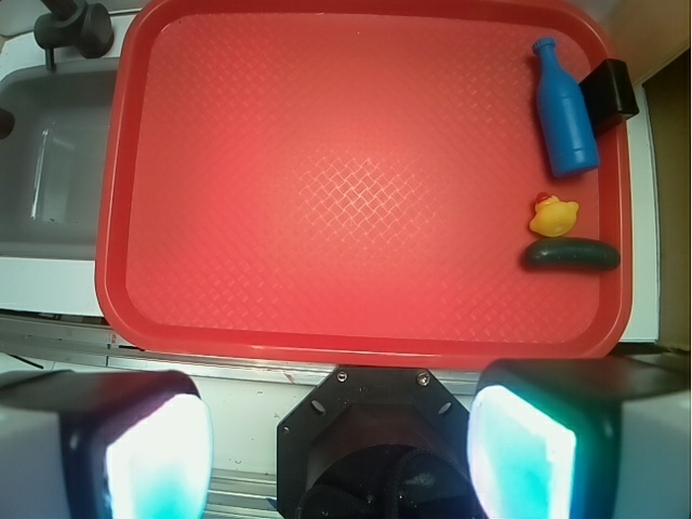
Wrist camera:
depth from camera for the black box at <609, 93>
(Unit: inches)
9.3
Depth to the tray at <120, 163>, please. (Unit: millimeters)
280
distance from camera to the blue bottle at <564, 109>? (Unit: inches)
10.0
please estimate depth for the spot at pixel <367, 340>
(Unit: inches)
10.8
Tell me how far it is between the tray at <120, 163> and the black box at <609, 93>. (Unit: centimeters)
37.6
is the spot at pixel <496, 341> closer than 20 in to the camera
Yes
